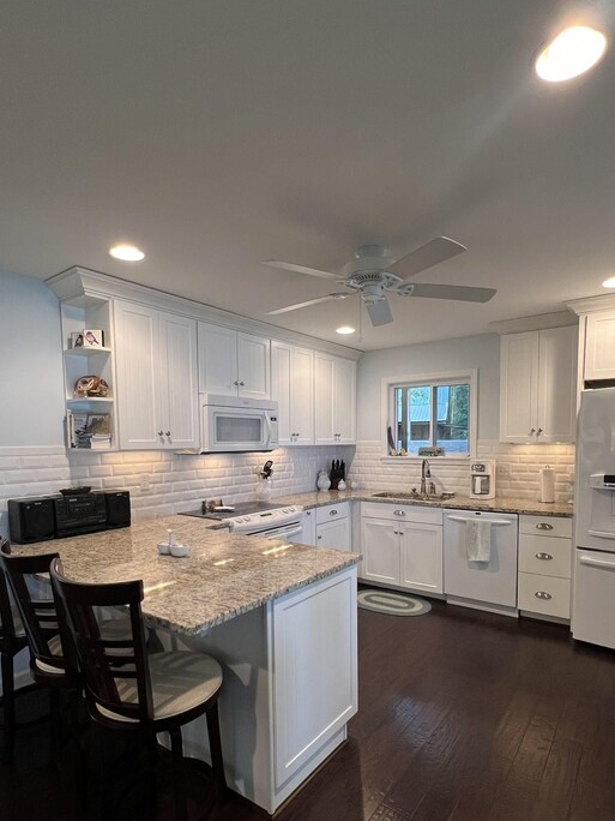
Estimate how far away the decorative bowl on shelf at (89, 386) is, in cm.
286.9
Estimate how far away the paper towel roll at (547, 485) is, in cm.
396.3
